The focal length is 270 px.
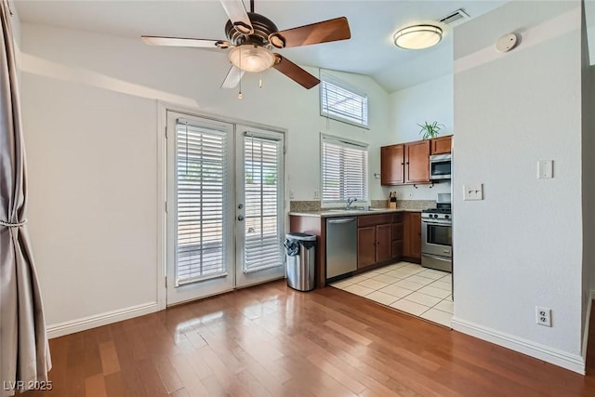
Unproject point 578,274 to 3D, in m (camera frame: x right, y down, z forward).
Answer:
(1.90, 0.51, 1.83)

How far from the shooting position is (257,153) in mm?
3512

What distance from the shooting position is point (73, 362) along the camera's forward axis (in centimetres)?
194

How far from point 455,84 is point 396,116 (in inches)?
128

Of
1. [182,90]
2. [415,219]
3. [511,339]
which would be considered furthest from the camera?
[415,219]

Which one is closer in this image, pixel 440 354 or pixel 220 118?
pixel 440 354

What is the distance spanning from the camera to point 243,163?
3.37 metres

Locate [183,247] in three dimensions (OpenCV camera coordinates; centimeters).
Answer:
(-124, 54, 295)

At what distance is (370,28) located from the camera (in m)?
3.06

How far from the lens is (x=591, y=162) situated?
245 cm

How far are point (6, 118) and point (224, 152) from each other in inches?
74.0

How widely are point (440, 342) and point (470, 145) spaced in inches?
65.1

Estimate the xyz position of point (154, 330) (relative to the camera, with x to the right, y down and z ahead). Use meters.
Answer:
(-1.26, 1.17, 2.39)

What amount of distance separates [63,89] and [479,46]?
11.6 ft

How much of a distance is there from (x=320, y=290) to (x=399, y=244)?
2060mm

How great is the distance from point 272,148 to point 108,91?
1865mm

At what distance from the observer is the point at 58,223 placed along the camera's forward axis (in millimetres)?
2295

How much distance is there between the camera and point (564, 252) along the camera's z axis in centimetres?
188

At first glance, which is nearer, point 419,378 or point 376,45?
point 419,378

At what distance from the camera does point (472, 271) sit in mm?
2318

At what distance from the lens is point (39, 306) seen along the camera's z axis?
1.61 m

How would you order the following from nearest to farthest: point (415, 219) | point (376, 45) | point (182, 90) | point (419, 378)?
point (419, 378) < point (182, 90) < point (376, 45) < point (415, 219)

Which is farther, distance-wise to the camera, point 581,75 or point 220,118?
point 220,118
